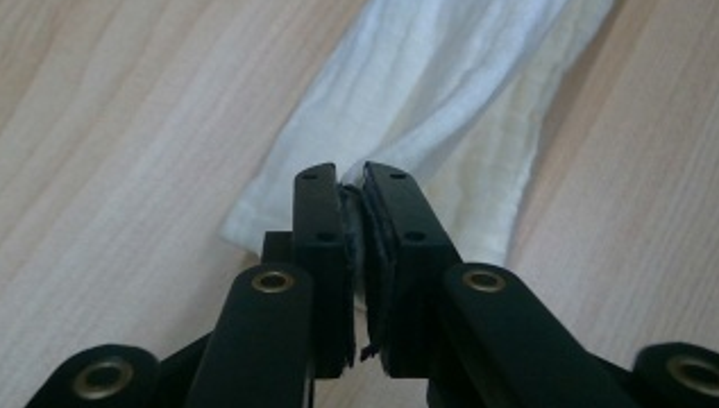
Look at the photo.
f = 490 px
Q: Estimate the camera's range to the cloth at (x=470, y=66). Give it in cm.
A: 17.1 cm.
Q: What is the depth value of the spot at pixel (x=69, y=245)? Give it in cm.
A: 14.1 cm.
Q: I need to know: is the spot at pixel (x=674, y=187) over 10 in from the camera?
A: No.
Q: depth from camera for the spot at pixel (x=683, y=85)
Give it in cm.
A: 18.3 cm.
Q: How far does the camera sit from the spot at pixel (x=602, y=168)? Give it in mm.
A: 167 mm.
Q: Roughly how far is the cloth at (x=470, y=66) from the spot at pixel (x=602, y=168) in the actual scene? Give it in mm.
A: 54 mm.
